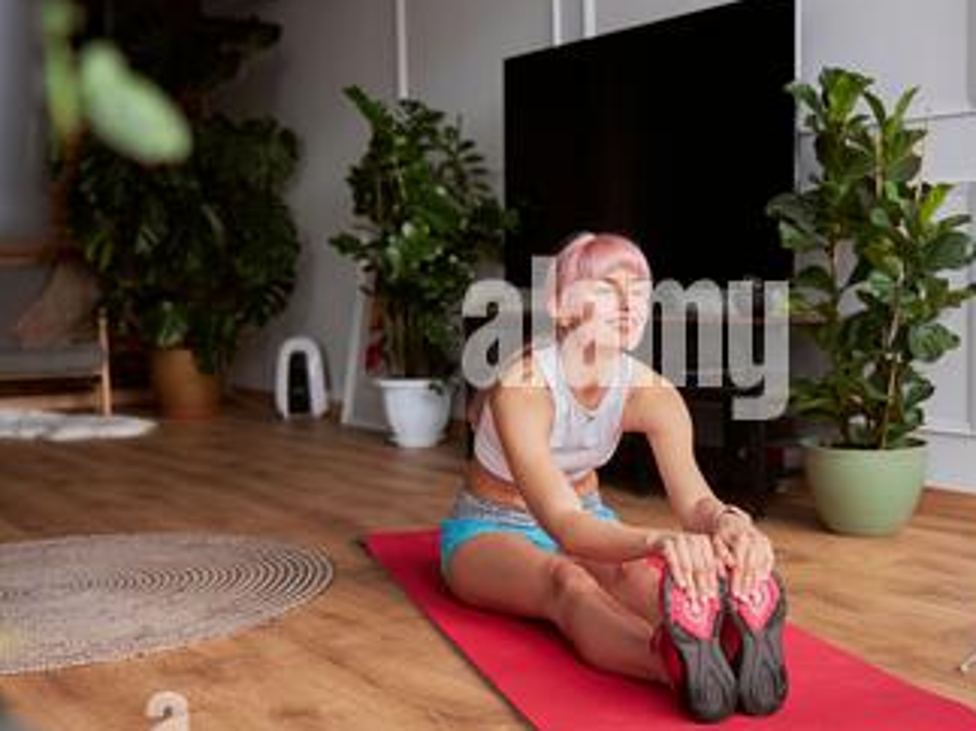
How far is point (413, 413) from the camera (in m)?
5.168
